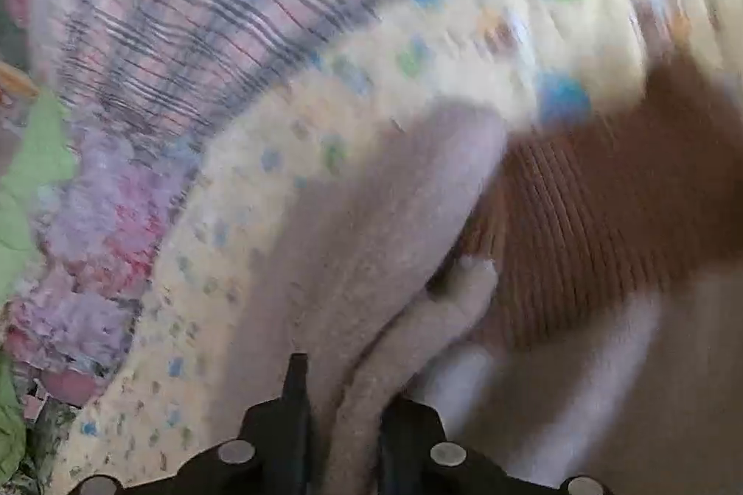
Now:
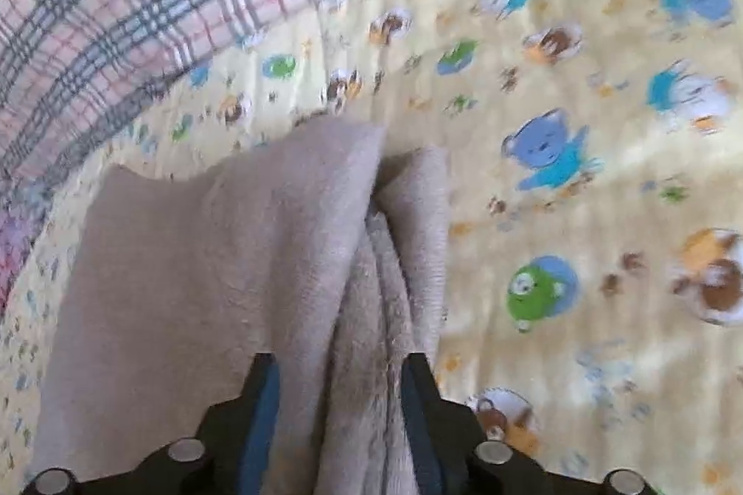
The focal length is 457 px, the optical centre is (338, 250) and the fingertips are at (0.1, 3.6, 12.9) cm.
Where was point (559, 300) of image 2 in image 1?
out of view
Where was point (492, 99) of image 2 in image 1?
out of view
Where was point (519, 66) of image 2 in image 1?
out of view
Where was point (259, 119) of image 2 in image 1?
[544, 51]
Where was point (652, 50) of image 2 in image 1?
out of view
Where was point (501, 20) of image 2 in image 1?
out of view
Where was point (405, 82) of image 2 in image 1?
out of view
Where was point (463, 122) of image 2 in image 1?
out of view
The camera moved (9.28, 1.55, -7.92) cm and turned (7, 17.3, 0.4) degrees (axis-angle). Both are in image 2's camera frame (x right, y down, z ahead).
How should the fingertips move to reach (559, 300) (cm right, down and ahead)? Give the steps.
Same point in image 1: out of view, so can't triangulate
Estimated depth ≈ 13.9 cm
Right of the camera ≈ 7.4 cm
Down from the camera ≈ 1.7 cm
From the fingertips = (right, down, depth) - fingertips = (7.4, 1.7, 13.9) - (0.1, 3.6, 12.9) = (7.3, -1.9, 1.0) cm
Between the fingers? no
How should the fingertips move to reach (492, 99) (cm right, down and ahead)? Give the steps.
Same point in image 1: out of view, so can't triangulate
Estimated depth ≈ 19.0 cm
Right of the camera ≈ 6.9 cm
Down from the camera ≈ -6.9 cm
From the fingertips = (right, down, depth) - fingertips = (6.9, -6.9, 19.0) - (0.1, 3.6, 12.9) = (6.8, -10.5, 6.1) cm
Between the fingers? no
